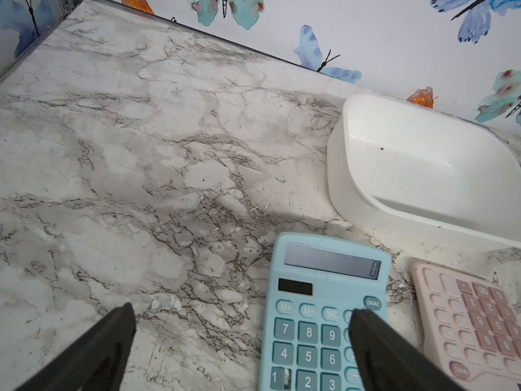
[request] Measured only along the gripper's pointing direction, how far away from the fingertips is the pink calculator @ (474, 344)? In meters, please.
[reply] 0.077 m
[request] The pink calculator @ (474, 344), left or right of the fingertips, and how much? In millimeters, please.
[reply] 230 mm to the right
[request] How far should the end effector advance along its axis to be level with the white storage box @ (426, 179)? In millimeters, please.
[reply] 248 mm
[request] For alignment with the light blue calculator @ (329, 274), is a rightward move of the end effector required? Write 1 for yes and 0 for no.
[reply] 1
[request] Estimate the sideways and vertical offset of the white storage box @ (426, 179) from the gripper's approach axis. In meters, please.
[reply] 0.272 m to the right; 0.058 m down
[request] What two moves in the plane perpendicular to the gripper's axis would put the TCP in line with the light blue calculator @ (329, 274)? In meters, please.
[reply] 0.085 m to the right; 0.084 m down
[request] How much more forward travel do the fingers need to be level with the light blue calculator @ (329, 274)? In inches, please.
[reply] 4.0 in
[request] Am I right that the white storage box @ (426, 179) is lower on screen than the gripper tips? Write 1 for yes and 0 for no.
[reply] 0
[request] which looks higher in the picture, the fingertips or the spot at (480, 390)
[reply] the fingertips
